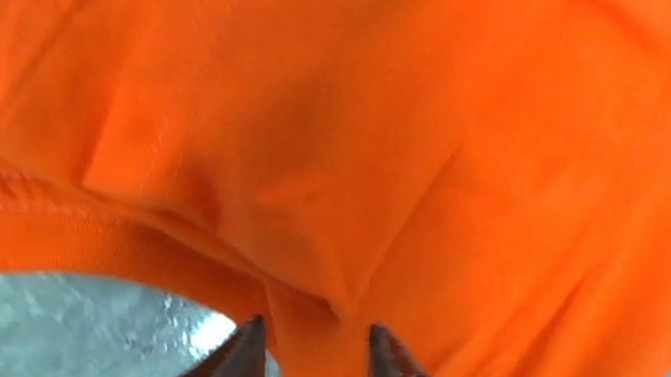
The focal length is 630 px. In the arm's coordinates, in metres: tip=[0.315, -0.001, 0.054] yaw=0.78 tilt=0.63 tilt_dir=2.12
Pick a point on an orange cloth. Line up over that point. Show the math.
Orange cloth: pixel (527, 122)
Where the gripper would land: (306, 305)
Error right in the picture: about 0.065 m
Error up in the picture: about 0.048 m
Picture right, in the arm's axes = (cos(yaw), sin(yaw)) = (cos(0.78), sin(0.78)) = (0.711, 0.703)
Picture up, in the arm's axes = (-sin(yaw), cos(yaw)) = (-0.703, 0.711)
Move = error right * picture right + error up * picture up = 0.065 * (0.711, 0.703) + 0.048 * (-0.703, 0.711) = (0.012, 0.080) m
Target = tip + move = (0.315, -0.001) + (0.012, 0.080) = (0.327, 0.079) m
Length of the move = sqrt(0.012^2 + 0.080^2) = 0.081 m
Lined up before moving (within 0.02 m)? 0.081 >= 0.02, so no
